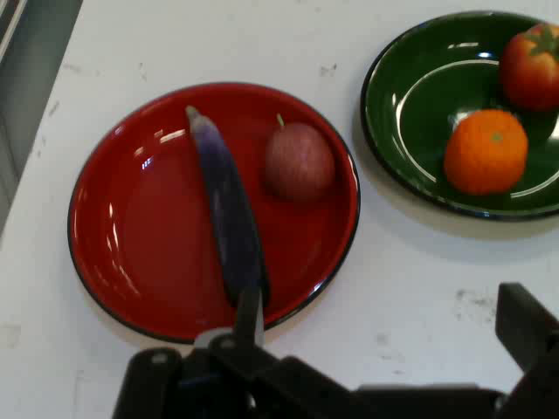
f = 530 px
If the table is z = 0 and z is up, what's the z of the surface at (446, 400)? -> approx. 298 millimetres
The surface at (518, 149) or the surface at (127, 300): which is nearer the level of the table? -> the surface at (127, 300)
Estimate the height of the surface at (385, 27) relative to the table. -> approx. 0 millimetres
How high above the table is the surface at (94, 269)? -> approx. 27 millimetres
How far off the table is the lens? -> approx. 411 millimetres
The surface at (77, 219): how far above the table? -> approx. 35 millimetres
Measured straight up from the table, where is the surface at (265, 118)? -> approx. 18 millimetres
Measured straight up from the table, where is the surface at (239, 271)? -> approx. 40 millimetres
